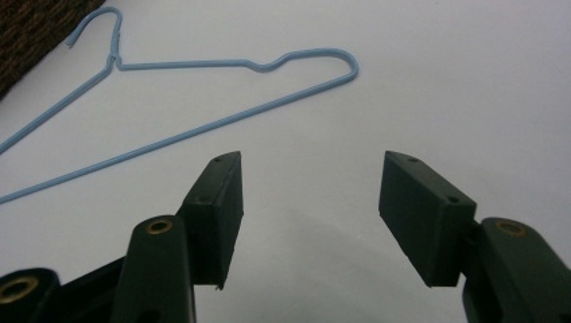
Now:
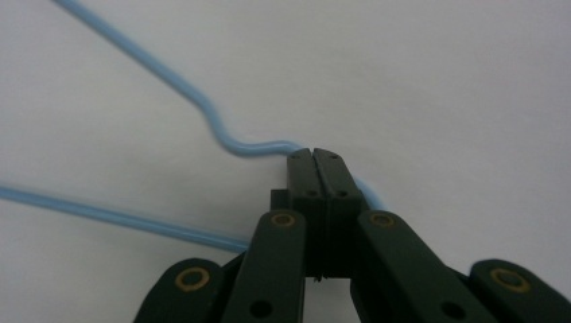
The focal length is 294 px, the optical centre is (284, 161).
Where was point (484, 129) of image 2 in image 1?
hidden
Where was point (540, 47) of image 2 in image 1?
[532, 166]
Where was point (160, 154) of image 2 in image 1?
[260, 239]
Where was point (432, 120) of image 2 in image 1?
hidden
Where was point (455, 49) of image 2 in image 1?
[463, 169]
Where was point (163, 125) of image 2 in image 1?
[263, 221]
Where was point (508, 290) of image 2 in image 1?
on the gripper
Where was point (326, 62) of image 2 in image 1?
[369, 180]
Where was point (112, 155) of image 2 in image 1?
hidden
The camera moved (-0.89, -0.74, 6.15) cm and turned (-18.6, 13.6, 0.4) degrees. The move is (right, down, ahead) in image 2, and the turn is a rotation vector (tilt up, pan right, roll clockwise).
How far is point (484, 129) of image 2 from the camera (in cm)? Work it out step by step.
Match in image 1: hidden, so can't triangulate
Depth by eye ≈ 11.6 cm
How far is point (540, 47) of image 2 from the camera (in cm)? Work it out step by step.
Match in image 1: (532, 166)
Lens distortion: small
Corrected for the turn = (532, 166) rotated by (18.6, -13.6, -0.4) degrees = (438, 73)
Parallax in x = 438 − 540 = -102 px
Pixels from centre = 438 − 284 = 154 px
Depth = (focal length × move right − pixels from centre × move ahead) / parallax = (294 × (-0.89) − 154 × 6.15) / (-102) = (-261.66 − 947.1) / (-102) = -1208.76 / (-102) = 11.9 cm
